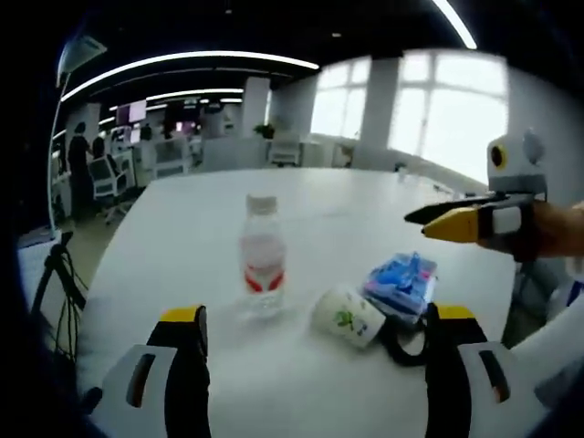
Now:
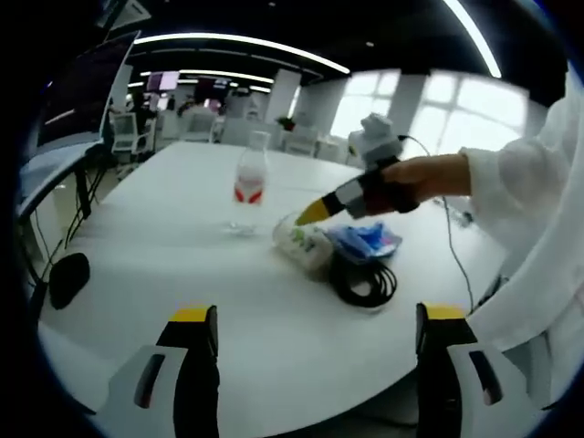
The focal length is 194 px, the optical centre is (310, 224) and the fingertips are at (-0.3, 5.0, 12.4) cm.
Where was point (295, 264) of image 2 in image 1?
[342, 342]
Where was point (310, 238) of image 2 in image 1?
[361, 319]
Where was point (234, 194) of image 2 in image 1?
[248, 285]
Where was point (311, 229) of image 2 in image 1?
[357, 305]
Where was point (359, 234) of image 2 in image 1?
[402, 287]
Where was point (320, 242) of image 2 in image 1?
[372, 319]
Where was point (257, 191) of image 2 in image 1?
[277, 274]
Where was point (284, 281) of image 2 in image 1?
[337, 369]
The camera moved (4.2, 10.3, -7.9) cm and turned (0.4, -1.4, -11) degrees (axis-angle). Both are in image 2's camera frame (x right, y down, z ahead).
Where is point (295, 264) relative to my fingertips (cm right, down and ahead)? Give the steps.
Same point in image 1: (342, 342)
Lens distortion: too large to triangulate
Depth ~ 31.0 cm
Right of the camera = (x - centre x) * depth / focal length = (295 - 310) * 31.0 / 194 = -2.4 cm
Down from the camera = (y - centre y) * depth / focal length = (264 - 224) * 31.0 / 194 = 6.4 cm
Offset = (right, down, depth) - fingertips = (-2.4, 6.4, 31.0) - (-0.3, 5.0, 12.4) = (-2.1, 1.4, 18.6) cm
Between the fingers? no
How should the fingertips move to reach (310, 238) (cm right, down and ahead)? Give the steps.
Same point in image 1: (361, 319)
Lens distortion: too large to triangulate
Depth ~ 28.3 cm
Right of the camera = (x - centre x) * depth / focal length = (310 - 310) * 28.3 / 194 = 0.0 cm
Down from the camera = (y - centre y) * depth / focal length = (238 - 224) * 28.3 / 194 = 2.0 cm
Offset = (right, down, depth) - fingertips = (0.0, 2.0, 28.3) - (-0.3, 5.0, 12.4) = (0.3, -3.0, 15.9) cm
Between the fingers? no
